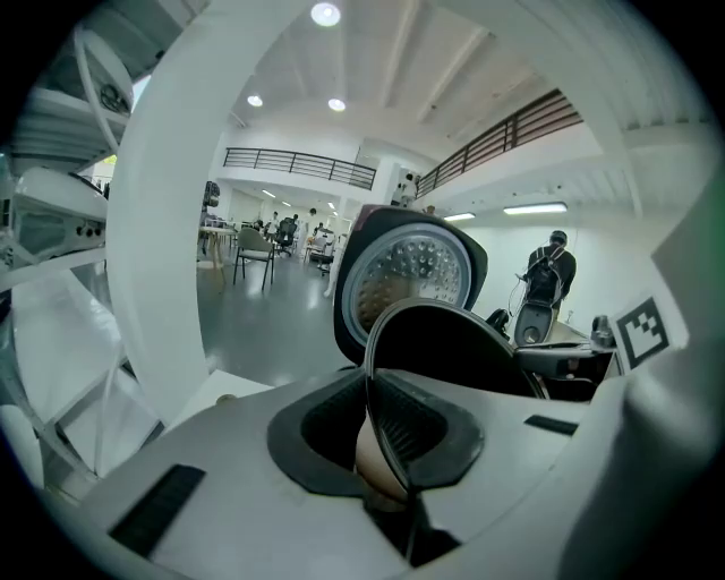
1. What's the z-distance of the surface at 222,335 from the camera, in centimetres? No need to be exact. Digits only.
120
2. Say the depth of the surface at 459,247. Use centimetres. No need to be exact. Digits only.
24
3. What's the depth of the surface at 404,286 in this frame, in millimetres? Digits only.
259
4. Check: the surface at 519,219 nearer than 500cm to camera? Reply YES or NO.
YES
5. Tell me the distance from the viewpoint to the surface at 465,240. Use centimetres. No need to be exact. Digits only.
24
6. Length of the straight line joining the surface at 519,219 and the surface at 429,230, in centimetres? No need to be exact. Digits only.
378
